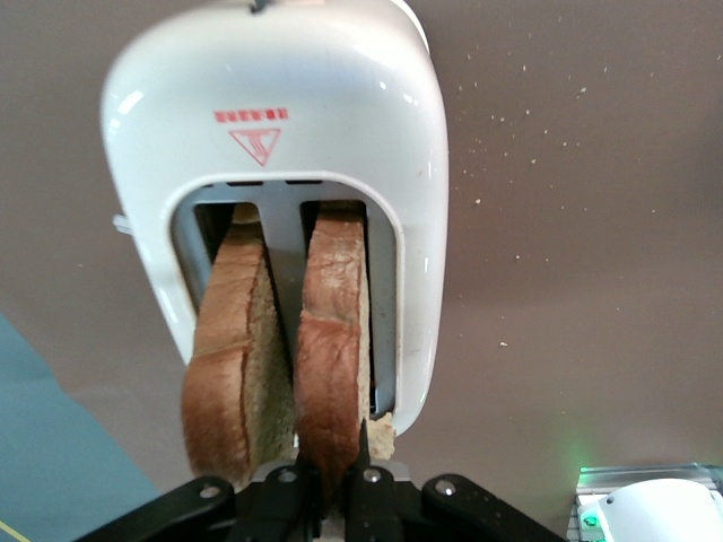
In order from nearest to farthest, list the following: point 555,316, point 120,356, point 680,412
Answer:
point 555,316, point 120,356, point 680,412

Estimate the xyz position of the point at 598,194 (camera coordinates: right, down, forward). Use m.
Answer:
(0.177, -0.061, 0.330)

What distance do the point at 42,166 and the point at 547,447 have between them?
22.86 inches

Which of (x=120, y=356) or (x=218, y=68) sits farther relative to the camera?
(x=120, y=356)

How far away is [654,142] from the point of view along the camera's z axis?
1.001 feet

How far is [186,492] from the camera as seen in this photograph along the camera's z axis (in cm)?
10.8

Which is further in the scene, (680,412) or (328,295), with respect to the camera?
(680,412)

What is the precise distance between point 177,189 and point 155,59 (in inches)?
1.66

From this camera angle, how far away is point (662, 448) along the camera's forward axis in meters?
0.518

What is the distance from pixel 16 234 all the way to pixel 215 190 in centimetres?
31.2

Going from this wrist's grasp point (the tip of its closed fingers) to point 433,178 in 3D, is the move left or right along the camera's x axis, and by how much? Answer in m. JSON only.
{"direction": "right", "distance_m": 0.035}

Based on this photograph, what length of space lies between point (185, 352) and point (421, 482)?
0.470 m

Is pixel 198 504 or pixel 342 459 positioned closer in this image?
pixel 198 504

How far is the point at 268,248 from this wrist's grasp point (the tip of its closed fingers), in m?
0.080

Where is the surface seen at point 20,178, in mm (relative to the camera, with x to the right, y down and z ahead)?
(-265, -74, 333)

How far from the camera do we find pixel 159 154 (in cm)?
14.9

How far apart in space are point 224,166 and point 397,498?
4.65 inches

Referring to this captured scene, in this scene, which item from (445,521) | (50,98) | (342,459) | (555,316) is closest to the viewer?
(445,521)

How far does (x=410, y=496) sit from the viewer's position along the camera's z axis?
4.49 inches

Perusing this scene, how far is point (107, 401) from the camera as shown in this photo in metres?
0.493

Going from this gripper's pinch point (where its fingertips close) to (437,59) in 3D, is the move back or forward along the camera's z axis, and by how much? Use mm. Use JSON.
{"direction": "forward", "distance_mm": 114}

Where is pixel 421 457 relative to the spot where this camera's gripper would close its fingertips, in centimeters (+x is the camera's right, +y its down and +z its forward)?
(8.1, 16.6, 38.0)

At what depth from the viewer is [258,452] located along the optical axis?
149 millimetres

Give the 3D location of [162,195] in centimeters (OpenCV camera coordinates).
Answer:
(-7.4, -2.9, 15.9)

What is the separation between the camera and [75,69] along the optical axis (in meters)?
0.286

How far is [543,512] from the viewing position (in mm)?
617

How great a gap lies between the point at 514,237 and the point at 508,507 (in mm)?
279
